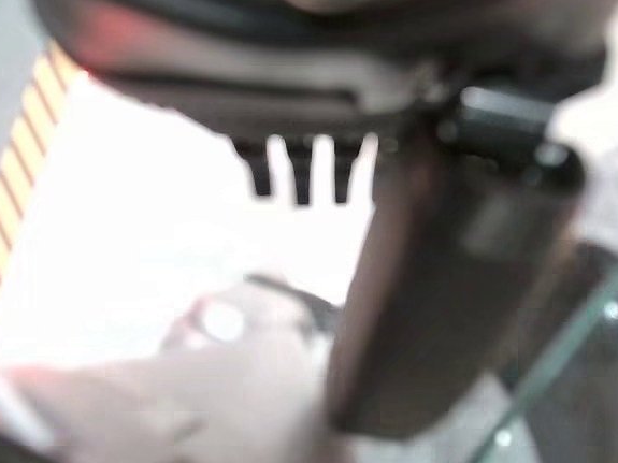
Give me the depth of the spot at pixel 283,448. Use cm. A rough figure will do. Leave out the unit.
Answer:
11
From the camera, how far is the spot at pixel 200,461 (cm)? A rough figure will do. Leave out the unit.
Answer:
9
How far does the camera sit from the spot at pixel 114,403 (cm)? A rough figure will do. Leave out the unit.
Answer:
9
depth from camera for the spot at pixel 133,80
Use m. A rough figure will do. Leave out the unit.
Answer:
0.05
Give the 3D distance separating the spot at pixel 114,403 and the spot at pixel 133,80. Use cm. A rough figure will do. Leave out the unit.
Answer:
8
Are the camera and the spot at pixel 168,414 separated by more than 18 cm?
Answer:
no
